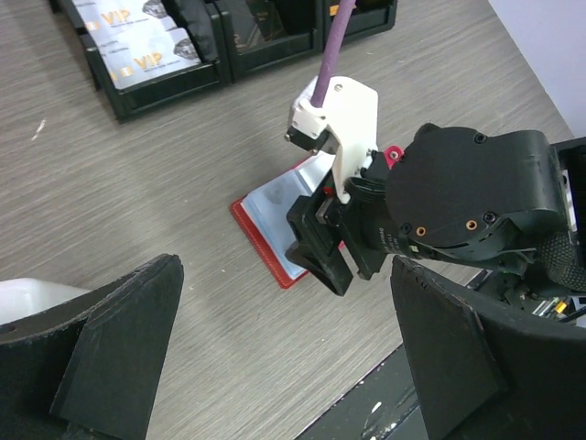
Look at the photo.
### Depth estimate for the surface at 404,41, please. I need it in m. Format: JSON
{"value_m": 0.503}

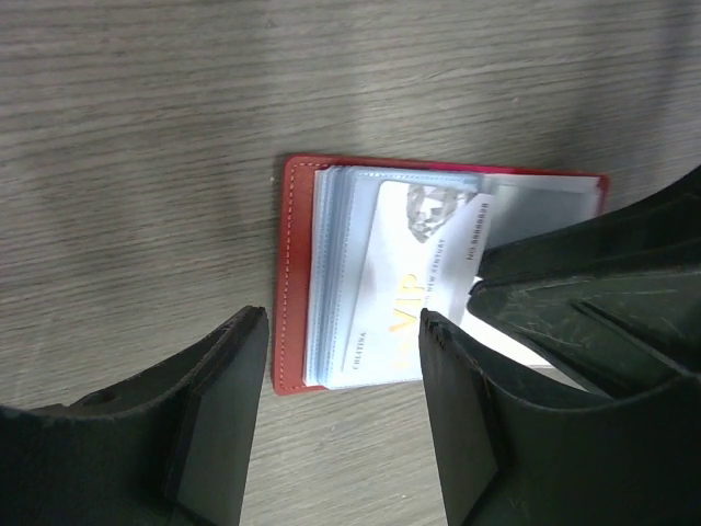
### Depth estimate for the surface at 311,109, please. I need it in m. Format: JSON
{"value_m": 0.155}

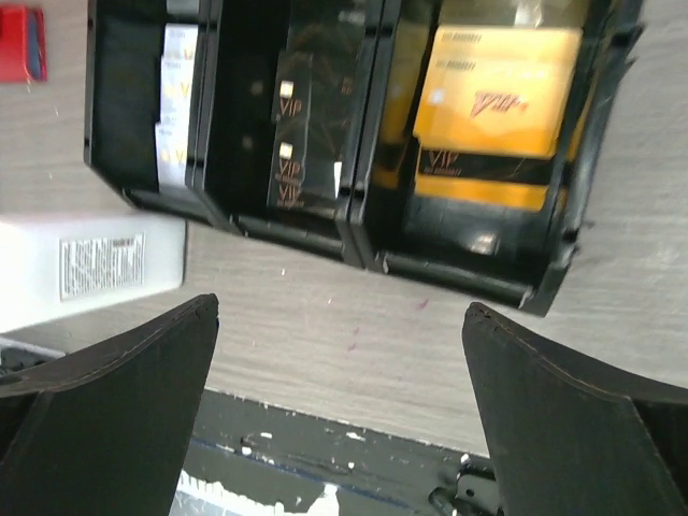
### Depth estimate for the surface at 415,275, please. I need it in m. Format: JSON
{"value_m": 0.276}

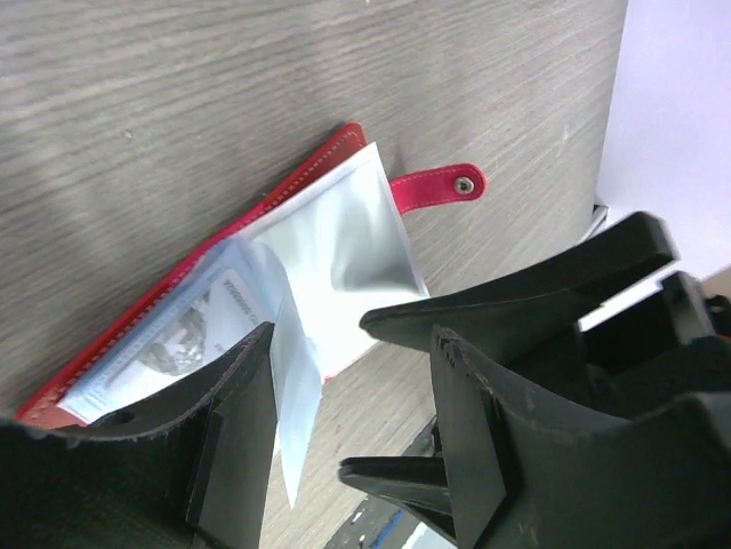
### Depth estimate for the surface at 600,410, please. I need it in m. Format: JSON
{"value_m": 0.158}

